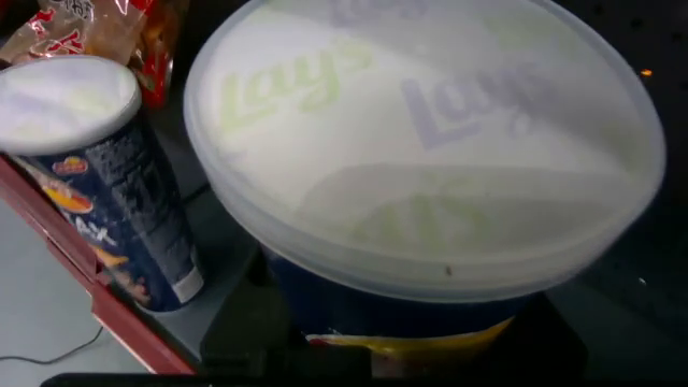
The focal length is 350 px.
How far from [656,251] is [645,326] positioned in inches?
2.78

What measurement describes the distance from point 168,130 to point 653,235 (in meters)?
0.524

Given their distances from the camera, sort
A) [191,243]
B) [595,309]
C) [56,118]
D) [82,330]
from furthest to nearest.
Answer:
[82,330] > [595,309] > [191,243] > [56,118]

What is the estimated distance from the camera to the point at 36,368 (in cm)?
105.0

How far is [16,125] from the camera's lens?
14.5 centimetres

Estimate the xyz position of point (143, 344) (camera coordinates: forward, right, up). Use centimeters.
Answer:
(29.3, -16.5, -12.1)

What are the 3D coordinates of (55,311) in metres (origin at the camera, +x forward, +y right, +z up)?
(1.129, -0.914, -0.359)

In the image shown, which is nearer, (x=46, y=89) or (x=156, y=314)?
(x=46, y=89)

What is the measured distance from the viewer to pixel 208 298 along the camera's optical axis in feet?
1.035

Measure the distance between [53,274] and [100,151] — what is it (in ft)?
4.488

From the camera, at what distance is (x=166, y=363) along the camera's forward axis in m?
0.284

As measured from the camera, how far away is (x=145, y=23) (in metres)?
0.422

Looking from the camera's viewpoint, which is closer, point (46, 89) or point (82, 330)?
point (46, 89)

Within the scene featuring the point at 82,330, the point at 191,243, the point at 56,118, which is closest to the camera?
the point at 56,118

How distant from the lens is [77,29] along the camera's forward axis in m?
0.393

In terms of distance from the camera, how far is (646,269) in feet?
1.064

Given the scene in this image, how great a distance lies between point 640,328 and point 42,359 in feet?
4.664

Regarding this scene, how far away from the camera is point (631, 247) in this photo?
1.063ft

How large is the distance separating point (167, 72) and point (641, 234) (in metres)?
0.559

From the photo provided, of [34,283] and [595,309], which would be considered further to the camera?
[34,283]

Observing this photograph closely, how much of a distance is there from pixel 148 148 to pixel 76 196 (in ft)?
0.129

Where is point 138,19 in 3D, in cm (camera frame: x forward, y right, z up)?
(39.8, -23.2, 20.1)

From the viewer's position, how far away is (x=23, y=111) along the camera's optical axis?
150 millimetres
